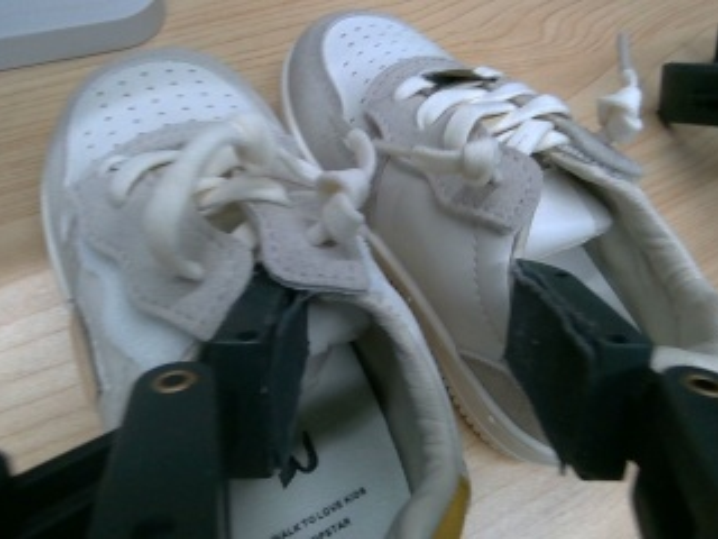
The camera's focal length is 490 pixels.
So how far is the surface at [402, 48] from the surface at [698, 59], in m? Answer in JSON. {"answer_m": 0.194}
Depth to the surface at [90, 122], please. Answer in m. Answer in JSON. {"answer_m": 0.120}
Which one is more distant from the lens: the surface at [402, 48] or the surface at [171, 205]? Answer in JSON. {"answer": "surface at [402, 48]"}
Say how much deeper the surface at [698, 59] sits than the surface at [160, 245]. Answer in m. Answer in JSON. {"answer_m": 0.171}
How far does the camera sit from the surface at [290, 90], in m? Answer in JSON. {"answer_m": 0.153}
Can you tell how far the surface at [200, 427] is from the camera, in m? Answer in JSON. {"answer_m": 0.057}
how far away is the surface at [200, 427] from the surface at [290, 90]
Answer in m. Answer in JSON. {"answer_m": 0.122}
How far apart, point to point, are the surface at [160, 245] and the surface at [171, 205], in m? Answer in JSON. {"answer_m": 0.007}
